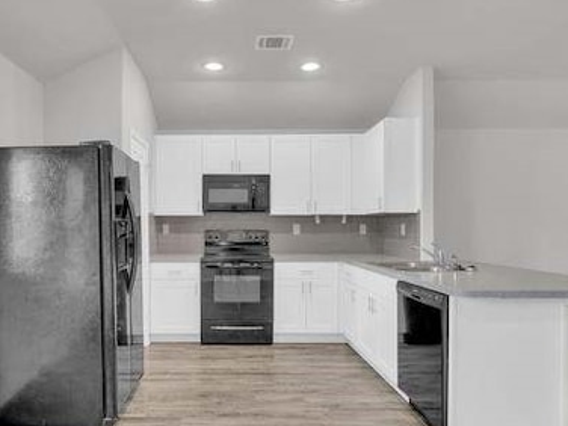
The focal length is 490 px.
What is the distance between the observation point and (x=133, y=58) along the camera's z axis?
12.9 feet

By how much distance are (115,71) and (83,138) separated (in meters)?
0.56

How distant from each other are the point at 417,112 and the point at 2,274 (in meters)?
3.59

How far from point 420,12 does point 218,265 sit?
278 centimetres

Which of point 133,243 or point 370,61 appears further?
point 370,61

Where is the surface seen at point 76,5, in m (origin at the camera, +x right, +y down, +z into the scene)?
(-1.27, -1.26, 2.87)

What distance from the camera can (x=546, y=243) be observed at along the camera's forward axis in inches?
226

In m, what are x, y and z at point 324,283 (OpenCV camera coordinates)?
(0.38, 0.71, 4.97)

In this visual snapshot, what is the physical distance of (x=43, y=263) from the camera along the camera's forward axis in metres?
2.68

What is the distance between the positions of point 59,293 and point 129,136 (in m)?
1.53

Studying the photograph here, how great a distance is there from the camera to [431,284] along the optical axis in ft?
9.24

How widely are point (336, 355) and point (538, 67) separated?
307cm

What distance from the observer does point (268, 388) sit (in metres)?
3.53

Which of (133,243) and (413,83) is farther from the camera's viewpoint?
(413,83)

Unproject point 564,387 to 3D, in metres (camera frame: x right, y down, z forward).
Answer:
(1.43, 0.90, 2.67)

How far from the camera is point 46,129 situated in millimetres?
3525

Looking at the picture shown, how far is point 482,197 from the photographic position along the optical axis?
223 inches

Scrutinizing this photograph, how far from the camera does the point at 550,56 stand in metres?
4.28

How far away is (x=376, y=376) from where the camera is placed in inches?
153

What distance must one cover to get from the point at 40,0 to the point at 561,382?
138 inches

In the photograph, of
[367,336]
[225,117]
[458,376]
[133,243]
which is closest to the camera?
[458,376]

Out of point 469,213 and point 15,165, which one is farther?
point 469,213

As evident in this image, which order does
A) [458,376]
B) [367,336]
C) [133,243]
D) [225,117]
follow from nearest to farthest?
[458,376]
[133,243]
[367,336]
[225,117]
